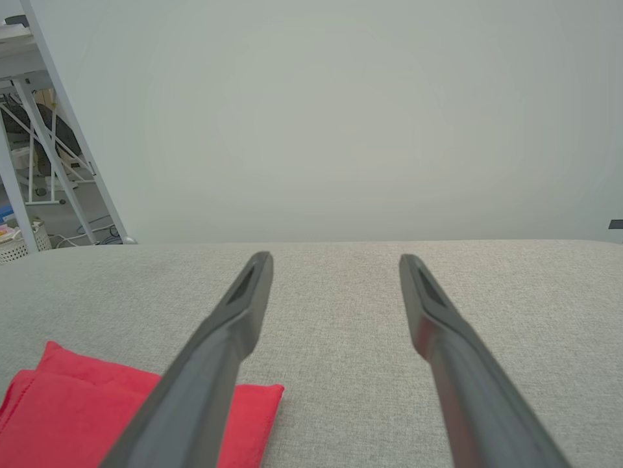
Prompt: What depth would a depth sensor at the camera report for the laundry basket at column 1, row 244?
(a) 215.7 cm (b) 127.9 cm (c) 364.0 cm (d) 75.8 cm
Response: b

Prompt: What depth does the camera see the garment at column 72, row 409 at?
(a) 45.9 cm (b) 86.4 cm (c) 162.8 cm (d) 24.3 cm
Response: d

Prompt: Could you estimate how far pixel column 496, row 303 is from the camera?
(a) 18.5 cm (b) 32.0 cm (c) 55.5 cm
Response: b

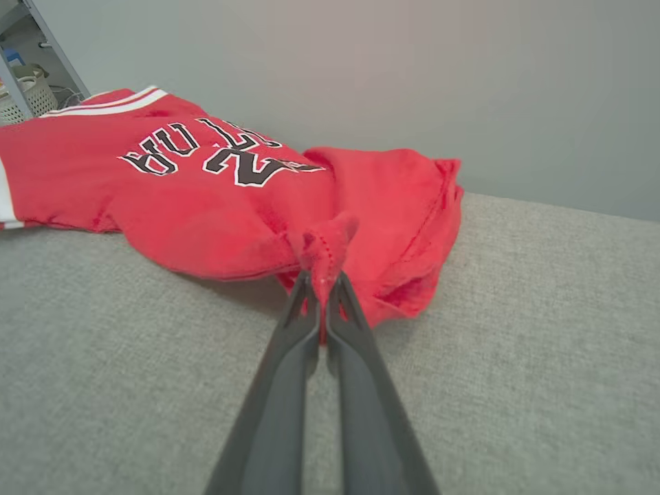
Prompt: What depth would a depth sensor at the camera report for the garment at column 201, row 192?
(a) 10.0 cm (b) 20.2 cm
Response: b

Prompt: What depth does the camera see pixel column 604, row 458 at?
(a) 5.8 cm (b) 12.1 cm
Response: b

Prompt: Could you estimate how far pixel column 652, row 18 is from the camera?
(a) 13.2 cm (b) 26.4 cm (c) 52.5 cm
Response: b

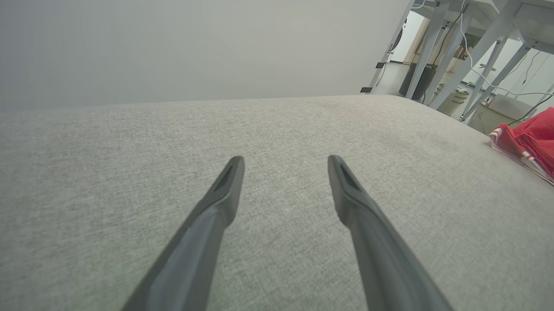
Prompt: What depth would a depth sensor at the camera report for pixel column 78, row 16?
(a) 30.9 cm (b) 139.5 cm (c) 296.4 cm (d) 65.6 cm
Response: a

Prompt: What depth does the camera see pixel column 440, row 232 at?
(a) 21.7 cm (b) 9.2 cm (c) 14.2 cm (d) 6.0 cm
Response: c

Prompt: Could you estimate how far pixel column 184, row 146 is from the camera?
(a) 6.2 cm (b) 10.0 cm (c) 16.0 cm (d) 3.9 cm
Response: c

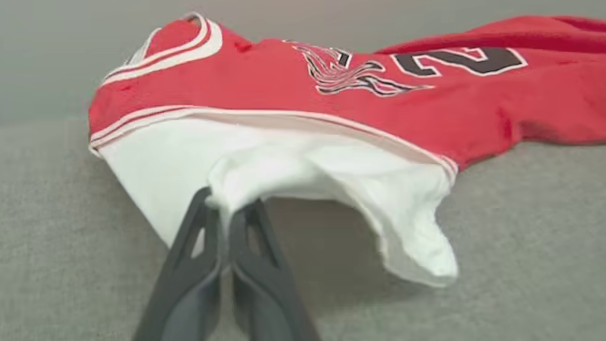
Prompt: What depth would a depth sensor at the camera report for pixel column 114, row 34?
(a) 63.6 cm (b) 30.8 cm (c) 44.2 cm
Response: c

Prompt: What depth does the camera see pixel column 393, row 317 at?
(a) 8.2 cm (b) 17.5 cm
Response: b

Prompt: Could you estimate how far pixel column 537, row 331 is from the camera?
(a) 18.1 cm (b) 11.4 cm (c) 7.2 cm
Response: a

